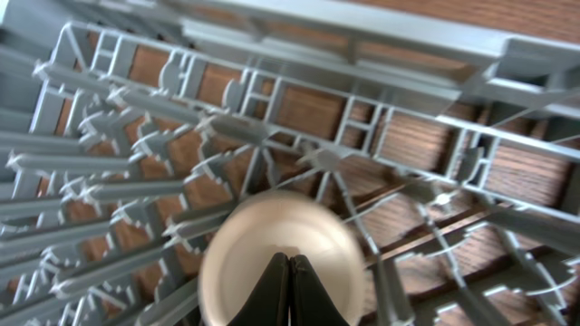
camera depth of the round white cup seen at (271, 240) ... 0.136 meters.
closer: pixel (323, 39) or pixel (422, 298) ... Pixel (323, 39).
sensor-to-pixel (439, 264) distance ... 0.194 meters.
